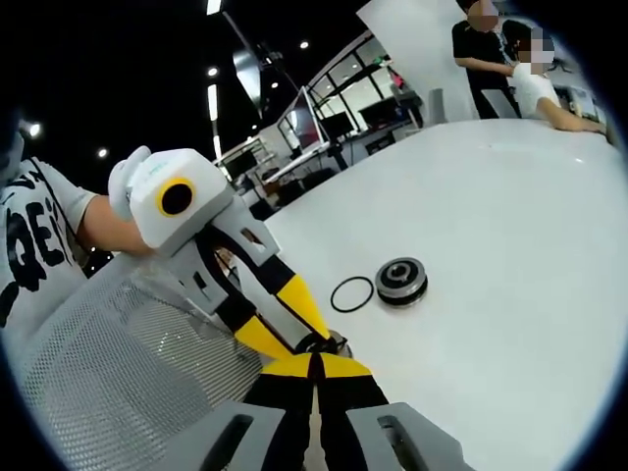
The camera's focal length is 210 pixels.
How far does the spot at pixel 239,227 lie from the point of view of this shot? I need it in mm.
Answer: 149
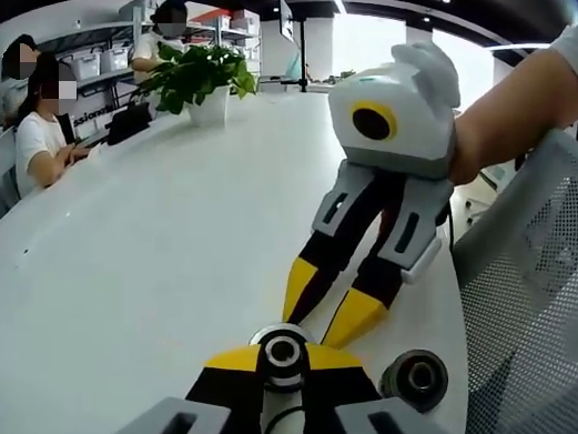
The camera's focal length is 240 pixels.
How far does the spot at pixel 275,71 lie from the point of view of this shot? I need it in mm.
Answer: 3874
